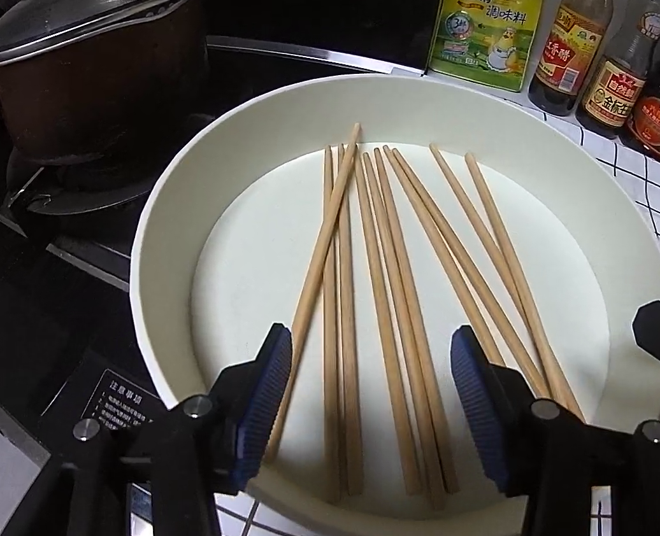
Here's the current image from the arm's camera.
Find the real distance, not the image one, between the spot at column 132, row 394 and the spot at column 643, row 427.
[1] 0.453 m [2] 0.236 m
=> 2
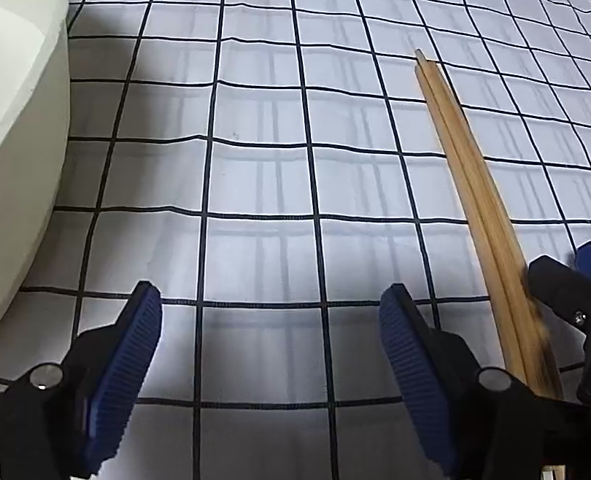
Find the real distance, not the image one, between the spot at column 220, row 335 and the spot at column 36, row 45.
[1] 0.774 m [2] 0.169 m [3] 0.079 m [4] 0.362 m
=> 2
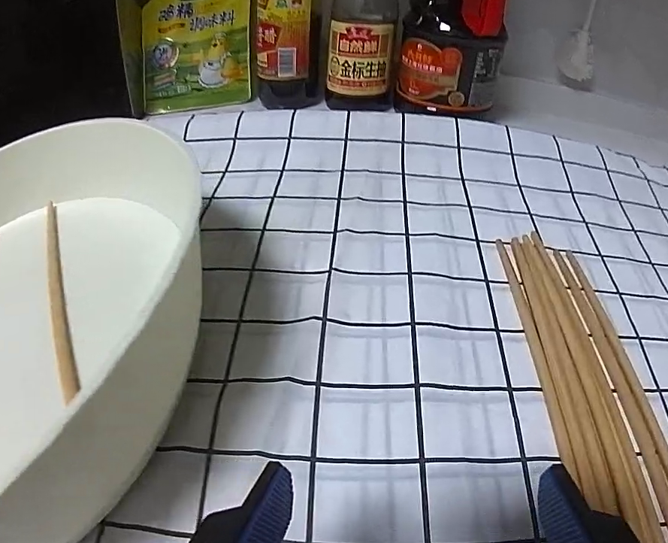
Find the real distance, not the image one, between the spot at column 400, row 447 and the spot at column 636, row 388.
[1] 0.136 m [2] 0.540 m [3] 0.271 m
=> 1
